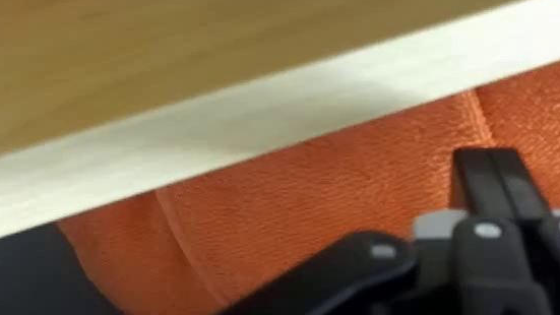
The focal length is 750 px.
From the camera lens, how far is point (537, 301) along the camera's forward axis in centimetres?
9.7

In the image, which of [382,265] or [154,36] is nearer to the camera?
[382,265]

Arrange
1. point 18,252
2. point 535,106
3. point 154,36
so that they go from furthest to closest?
point 18,252
point 535,106
point 154,36

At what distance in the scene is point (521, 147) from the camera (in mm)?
233

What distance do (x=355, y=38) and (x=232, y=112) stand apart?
1.13 inches

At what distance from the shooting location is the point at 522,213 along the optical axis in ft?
0.438

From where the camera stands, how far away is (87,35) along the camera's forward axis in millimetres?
171

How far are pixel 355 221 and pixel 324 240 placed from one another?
0.014 m

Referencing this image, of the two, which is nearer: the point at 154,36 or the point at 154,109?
the point at 154,109

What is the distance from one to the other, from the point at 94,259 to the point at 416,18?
8.03 inches

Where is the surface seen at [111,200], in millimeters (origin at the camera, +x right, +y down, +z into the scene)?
(-34, 8, 154)

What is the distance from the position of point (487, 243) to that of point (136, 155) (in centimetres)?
6.9

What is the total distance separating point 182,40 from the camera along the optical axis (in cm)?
16.0

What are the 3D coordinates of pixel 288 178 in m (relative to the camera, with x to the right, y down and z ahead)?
(0.003, 0.007, 0.257)

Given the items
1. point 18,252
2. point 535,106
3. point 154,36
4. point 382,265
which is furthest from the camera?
point 18,252

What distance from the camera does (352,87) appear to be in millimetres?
150

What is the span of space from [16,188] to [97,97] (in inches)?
0.89

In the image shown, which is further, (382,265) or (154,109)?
(154,109)

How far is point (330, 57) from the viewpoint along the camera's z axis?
14.5 cm

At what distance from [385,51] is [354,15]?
1.3 cm

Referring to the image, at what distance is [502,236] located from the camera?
122 mm

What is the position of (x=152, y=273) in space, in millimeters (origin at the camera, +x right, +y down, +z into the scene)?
(-49, 45, 299)

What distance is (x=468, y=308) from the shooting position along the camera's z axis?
9.7 cm
